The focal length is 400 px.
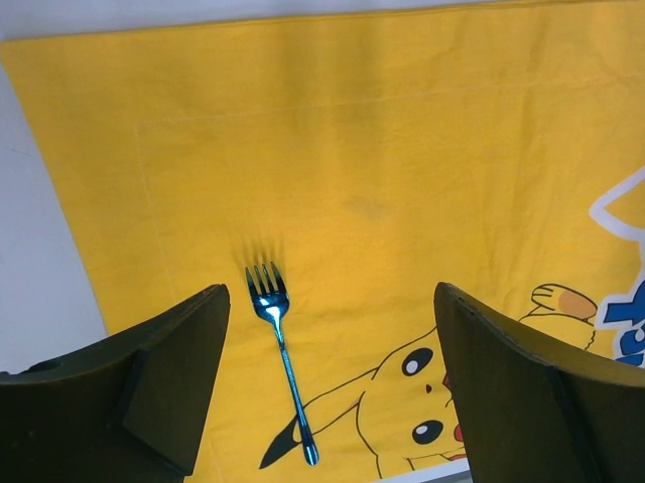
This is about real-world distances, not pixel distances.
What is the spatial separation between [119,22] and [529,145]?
24.4cm

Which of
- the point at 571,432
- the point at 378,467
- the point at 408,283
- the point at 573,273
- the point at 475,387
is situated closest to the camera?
the point at 571,432

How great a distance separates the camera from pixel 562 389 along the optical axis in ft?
0.215

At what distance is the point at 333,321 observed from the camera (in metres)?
0.281

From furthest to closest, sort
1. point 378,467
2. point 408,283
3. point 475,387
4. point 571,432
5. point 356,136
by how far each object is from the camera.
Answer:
1. point 378,467
2. point 408,283
3. point 356,136
4. point 475,387
5. point 571,432

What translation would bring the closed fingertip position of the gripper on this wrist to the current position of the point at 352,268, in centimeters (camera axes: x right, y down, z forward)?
(1.6, -0.2, 11.6)

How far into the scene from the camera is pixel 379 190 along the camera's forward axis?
24.6 cm

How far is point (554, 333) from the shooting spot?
0.337 m

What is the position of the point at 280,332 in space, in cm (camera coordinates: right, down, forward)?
(-3.3, 6.3, 27.3)

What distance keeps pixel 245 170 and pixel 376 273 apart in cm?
11.2

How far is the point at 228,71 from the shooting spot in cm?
20.0

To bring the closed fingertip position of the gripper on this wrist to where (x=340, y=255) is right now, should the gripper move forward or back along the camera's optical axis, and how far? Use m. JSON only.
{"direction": "forward", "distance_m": 0.110}

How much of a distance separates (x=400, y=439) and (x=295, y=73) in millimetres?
313

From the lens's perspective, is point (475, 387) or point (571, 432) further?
point (475, 387)

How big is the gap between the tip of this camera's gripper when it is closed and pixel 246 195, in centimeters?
10.4

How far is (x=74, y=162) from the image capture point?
0.664 ft

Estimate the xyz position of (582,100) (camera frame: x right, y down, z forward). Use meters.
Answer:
(0.163, -0.091, 0.249)

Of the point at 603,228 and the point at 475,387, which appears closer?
the point at 475,387

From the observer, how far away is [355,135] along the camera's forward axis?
0.748 feet

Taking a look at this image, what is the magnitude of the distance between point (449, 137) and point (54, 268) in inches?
9.65

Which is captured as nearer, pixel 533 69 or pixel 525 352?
pixel 525 352

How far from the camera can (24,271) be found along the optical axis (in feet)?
0.722

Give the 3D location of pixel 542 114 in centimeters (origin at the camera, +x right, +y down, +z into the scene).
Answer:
(13.6, -8.1, 24.7)

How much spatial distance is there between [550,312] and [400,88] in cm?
22.9

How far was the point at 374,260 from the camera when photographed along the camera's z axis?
267mm

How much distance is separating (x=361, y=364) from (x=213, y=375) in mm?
191

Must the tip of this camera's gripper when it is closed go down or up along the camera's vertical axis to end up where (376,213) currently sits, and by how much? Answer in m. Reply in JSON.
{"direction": "up", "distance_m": 0.037}
